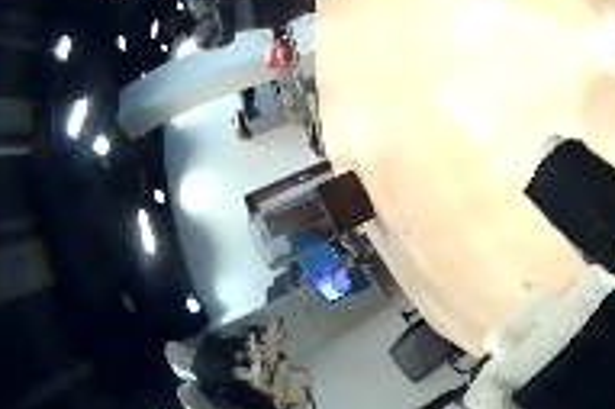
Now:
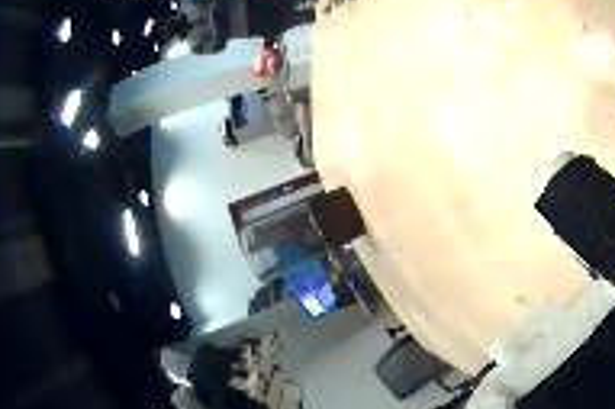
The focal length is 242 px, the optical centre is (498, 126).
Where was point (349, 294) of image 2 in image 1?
[363, 278]
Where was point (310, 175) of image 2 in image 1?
[324, 162]
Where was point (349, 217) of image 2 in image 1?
[358, 201]
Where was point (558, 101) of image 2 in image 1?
[569, 56]
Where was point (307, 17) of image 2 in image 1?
[313, 5]
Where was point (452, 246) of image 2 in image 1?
[458, 227]
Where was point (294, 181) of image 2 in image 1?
[309, 170]
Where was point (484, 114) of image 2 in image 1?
[486, 78]
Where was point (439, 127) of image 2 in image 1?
[439, 98]
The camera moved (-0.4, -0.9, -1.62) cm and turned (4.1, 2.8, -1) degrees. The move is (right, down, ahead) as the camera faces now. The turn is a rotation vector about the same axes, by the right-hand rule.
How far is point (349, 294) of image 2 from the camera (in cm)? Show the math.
Match in image 1: (363, 278)
Lens distortion: too large to triangulate
Estimated depth ≈ 108.2 cm
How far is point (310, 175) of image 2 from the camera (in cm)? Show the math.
Match in image 1: (324, 162)
Lens distortion: too large to triangulate
Estimated depth ≈ 363.6 cm
